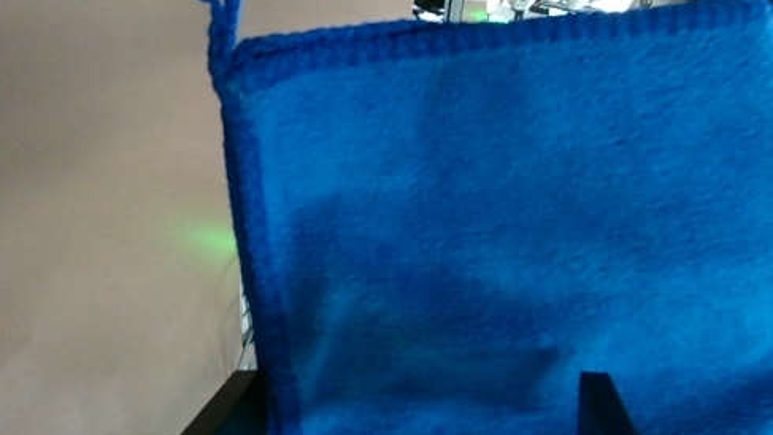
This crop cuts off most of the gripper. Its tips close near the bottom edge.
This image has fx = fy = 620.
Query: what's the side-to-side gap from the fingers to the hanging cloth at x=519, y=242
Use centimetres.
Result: right 2.5 centimetres
